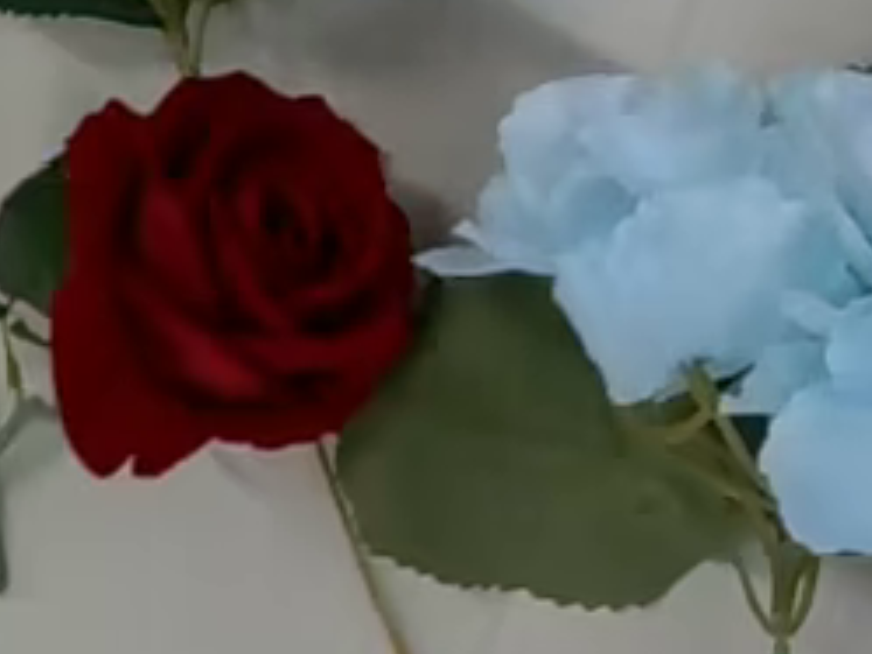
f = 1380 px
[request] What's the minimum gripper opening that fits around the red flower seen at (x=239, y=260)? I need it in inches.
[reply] 3.0 inches
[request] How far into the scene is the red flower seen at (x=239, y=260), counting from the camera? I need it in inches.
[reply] 11.2 inches
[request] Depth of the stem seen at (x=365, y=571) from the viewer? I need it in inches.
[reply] 13.9 inches
